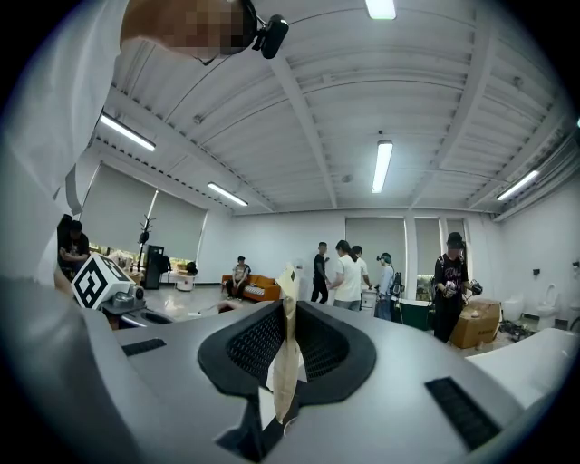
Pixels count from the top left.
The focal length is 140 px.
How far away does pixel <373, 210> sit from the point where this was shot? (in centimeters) 319.4cm
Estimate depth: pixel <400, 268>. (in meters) 2.658m
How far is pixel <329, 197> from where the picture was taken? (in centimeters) 334.8cm
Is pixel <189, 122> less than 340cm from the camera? yes
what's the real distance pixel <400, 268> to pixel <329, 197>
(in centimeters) 247.1cm
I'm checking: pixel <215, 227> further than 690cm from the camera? no
